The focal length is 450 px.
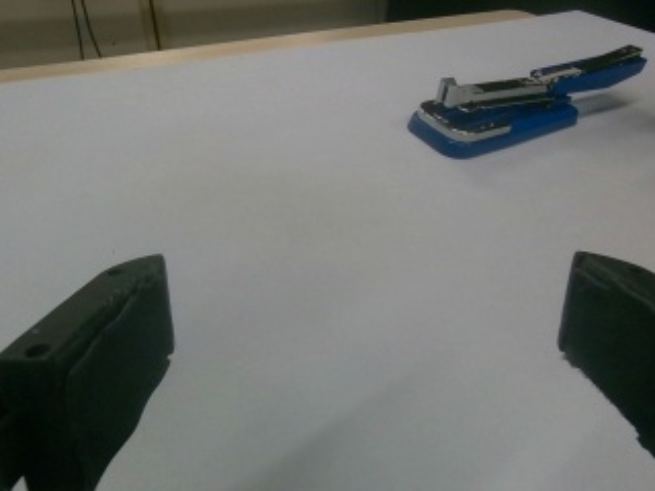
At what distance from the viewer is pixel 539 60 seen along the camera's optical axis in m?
0.45

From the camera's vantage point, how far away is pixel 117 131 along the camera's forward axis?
29.1 cm

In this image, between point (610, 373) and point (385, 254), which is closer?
point (610, 373)

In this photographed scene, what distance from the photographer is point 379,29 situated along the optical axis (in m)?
0.57

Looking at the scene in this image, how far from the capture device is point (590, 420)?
6.31 inches

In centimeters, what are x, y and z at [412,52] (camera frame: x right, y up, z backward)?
(8.5, 19.3, -44.2)

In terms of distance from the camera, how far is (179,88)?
34.6 centimetres

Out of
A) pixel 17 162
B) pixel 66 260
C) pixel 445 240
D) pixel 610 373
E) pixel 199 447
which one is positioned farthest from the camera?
pixel 17 162

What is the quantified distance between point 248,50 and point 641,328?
49.1cm

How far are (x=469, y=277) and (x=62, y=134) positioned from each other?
26.5 centimetres

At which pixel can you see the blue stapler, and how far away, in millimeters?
(525, 105), 320 millimeters

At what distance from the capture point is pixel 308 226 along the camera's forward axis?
232 mm

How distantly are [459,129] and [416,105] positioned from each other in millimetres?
73

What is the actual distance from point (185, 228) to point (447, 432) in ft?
0.50

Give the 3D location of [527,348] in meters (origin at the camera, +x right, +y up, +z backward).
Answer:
(0.082, -0.042, -0.183)

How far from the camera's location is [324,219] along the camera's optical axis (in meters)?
0.24

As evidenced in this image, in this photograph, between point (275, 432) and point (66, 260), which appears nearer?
point (275, 432)

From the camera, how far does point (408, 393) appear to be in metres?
0.16
